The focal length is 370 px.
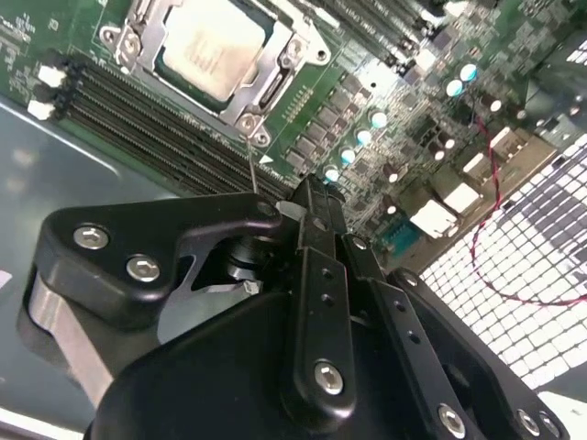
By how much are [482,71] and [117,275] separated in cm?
20.2

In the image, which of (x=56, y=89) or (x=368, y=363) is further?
(x=56, y=89)

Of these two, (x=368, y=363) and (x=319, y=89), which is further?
(x=319, y=89)

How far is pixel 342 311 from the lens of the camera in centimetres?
8.0

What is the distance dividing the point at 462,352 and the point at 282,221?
6.1cm

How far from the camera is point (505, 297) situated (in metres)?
0.158

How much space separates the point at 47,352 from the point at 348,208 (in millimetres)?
185

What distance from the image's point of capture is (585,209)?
149mm

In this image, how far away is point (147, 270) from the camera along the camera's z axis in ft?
0.227

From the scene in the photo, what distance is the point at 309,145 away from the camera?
20.5 cm

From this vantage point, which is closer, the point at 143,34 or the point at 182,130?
the point at 143,34

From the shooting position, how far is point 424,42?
0.171m

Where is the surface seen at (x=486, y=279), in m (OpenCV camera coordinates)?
(0.093, 0.029, 0.173)

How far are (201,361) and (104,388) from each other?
0.017 metres

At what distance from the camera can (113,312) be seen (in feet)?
0.214

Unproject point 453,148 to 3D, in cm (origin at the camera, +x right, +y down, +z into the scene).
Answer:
(9.4, -4.0, 21.0)

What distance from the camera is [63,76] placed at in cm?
18.2

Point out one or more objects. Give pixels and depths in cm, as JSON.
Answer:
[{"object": "thin upright lever", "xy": [251, 163], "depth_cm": 21.7}]
